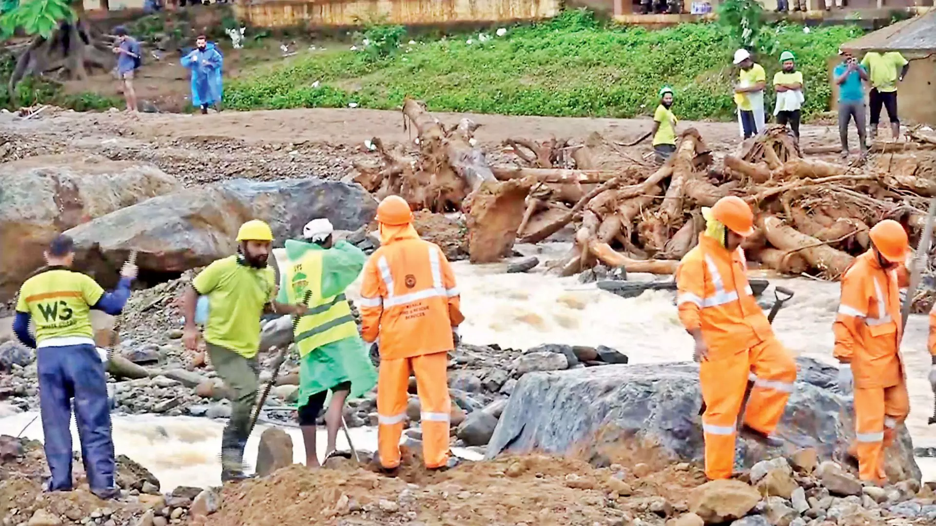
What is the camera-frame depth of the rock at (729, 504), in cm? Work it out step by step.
Edge pixels: (688, 507), (759, 493)
True span across the view ≈ 28.1 cm
Span in the image = √((759 − 688)² + (507 − 493)²) = 72 px
Focal length ≈ 2860 px
Depth = focal length × true span ÷ span in the image = 2860 × 28.1 ÷ 72 = 1116.2 cm
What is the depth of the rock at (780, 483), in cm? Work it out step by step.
Edge pixels: (765, 495), (789, 472)
True span across the view ≈ 13.4 cm
Span in the image = √((789 − 765)² + (495 − 472)²) = 33 px
Depth = focal length × true span ÷ span in the image = 2860 × 13.4 ÷ 33 = 1161.3 cm
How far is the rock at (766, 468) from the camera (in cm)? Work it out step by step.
Edge pixels: (749, 475), (788, 463)
True span across the view ≈ 16.9 cm
Span in the image = √((788 − 749)² + (475 − 463)²) = 41 px
Depth = focal length × true span ÷ span in the image = 2860 × 16.9 ÷ 41 = 1178.9 cm
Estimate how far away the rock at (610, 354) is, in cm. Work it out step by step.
Edge pixels: (596, 351), (628, 361)
True span across the view ≈ 23.9 cm
Span in the image = √((628 − 596)² + (361 − 351)²) = 34 px
Depth = focal length × true span ÷ span in the image = 2860 × 23.9 ÷ 34 = 2010.4 cm
